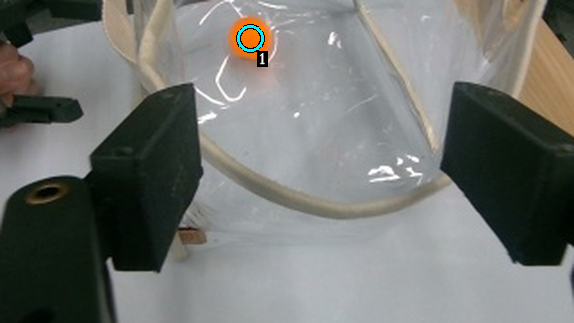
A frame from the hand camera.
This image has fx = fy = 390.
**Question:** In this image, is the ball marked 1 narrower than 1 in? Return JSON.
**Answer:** {"value": false}

